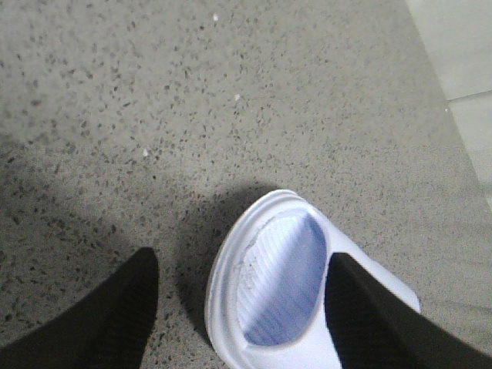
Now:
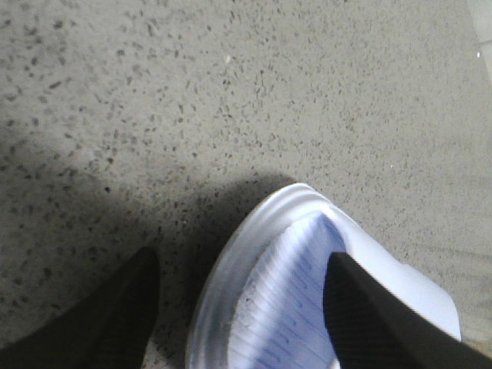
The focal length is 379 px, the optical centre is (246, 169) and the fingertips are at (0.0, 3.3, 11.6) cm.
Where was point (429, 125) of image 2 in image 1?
[401, 164]
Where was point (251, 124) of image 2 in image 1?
[253, 145]
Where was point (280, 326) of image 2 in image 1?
[276, 295]
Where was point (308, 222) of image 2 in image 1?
[295, 216]
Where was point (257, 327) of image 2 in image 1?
[258, 294]
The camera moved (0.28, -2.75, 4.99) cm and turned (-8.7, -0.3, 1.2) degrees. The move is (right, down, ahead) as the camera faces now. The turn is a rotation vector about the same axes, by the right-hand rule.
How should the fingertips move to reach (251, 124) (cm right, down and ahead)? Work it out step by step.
In image 1: (253, 145)
Lens distortion: small
Corrected for the turn = (253, 145) rotated by (8.7, 0.3, -1.2) degrees = (254, 86)
Parallax in y = 86 - 124 = -38 px
Pixels from centre = 86 - 169 = -83 px
Depth = (focal length * move down - pixels from centre * move ahead) / parallax = (379 * (-2.75) - (-83) * 4.99) / (-38) = (-1042.25 - (-414.17)) / (-38) = -628.08 / (-38) = 16.5 cm
Right of the camera = (x - centre x) * depth / focal length = (251 - 246) * 16.5 / 379 = 0.2 cm
Down from the camera = (y - centre y) * depth / focal length = (124 - 169) * 16.5 / 379 = -2.0 cm
Offset = (right, down, depth) - fingertips = (0.2, -2.0, 16.5) - (0.0, 3.3, 11.6) = (0.2, -5.3, 4.9) cm
Between the fingers? no
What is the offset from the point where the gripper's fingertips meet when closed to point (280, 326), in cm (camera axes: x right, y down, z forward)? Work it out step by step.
In image 1: (276, 295)
Lens distortion: small
Corrected for the turn = (276, 295) rotated by (8.7, 0.3, -1.2) degrees = (279, 233)
Parallax in y = 233 - 326 = -93 px
Pixels from centre = 233 - 169 = 64 px
Depth = (focal length * move down - pixels from centre * move ahead) / parallax = (379 * (-2.75) - 64 * 4.99) / (-93) = (-1042.25 - 319.36) / (-93) = -1361.61 / (-93) = 14.6 cm
Right of the camera = (x - centre x) * depth / focal length = (280 - 246) * 14.6 / 379 = 1.3 cm
Down from the camera = (y - centre y) * depth / focal length = (326 - 169) * 14.6 / 379 = 6.0 cm
Offset = (right, down, depth) - fingertips = (1.3, 6.0, 14.6) - (0.0, 3.3, 11.6) = (1.3, 2.7, 3.0) cm
Between the fingers? no
